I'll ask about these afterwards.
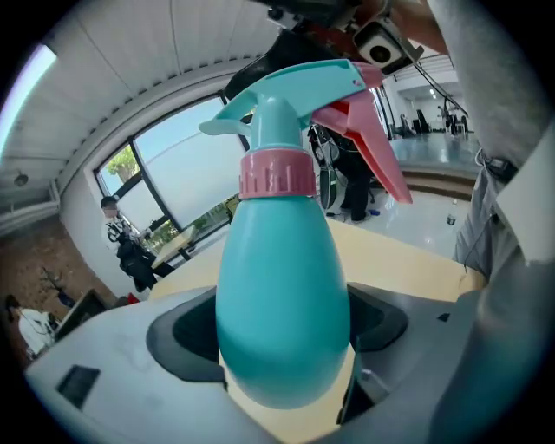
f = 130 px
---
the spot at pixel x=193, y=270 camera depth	0.57 m
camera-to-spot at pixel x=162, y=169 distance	1.62 m
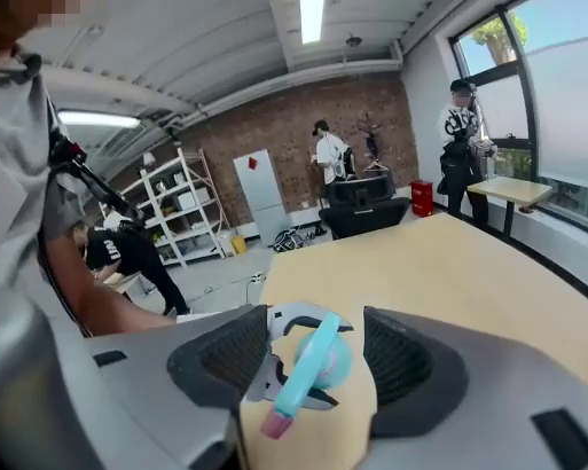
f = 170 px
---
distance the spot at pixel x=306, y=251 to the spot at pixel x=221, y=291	1.73 m
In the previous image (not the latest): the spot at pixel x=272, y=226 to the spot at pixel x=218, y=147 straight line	2.49 m
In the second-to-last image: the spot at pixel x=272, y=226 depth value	0.07 m
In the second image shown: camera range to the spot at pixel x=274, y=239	2.87 m
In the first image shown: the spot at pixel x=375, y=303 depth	0.07 m
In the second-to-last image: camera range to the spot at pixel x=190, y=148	1.74 m
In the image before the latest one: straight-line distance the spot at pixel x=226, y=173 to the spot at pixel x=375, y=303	2.46 m
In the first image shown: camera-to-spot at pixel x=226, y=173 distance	2.12 m
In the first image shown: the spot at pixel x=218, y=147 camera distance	1.94 m
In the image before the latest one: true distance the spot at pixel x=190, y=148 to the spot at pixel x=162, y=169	0.57 m
